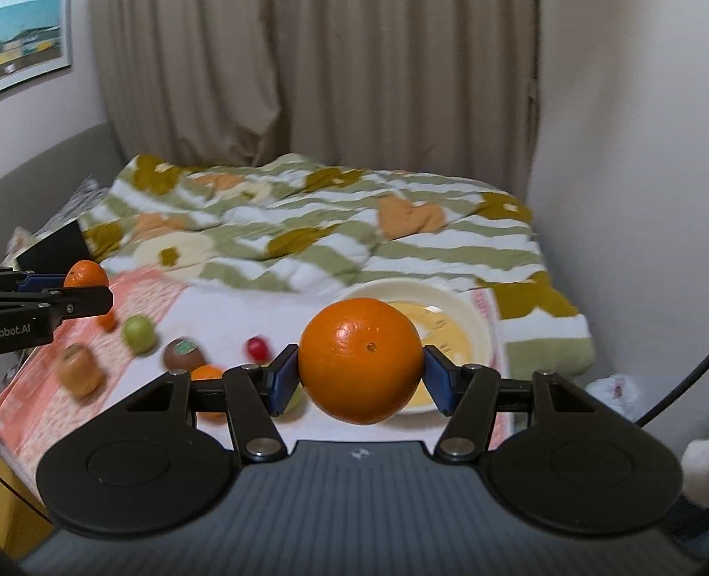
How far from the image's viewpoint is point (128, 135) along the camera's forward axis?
4.417ft

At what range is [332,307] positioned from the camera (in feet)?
0.440

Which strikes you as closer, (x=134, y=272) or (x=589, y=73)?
(x=134, y=272)

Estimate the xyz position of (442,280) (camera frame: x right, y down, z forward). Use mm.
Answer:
(178, 16, 703)

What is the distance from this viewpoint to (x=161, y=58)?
110.6 cm

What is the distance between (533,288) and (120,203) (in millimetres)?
1388

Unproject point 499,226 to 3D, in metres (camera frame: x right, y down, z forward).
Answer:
(0.426, -0.142, 0.946)

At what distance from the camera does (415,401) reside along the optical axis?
1.058 feet

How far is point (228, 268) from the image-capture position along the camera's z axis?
81.5cm

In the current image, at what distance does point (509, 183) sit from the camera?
53.73 inches

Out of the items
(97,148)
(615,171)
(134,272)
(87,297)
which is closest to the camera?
(87,297)

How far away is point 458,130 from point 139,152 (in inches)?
63.89

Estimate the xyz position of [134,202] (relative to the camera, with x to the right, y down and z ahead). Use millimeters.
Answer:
(-870, -271, 1046)

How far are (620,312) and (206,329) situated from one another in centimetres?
87.1

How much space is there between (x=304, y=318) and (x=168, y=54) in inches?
58.45

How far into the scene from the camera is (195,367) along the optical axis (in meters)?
0.330

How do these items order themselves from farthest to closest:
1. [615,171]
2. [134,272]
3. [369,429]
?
[615,171] > [134,272] > [369,429]

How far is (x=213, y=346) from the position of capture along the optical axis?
390 millimetres

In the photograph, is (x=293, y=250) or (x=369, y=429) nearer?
(x=369, y=429)

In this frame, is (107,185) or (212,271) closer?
(212,271)

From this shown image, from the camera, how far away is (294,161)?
1.360m

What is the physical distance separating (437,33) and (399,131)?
479 mm

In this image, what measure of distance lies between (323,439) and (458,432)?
0.256 m
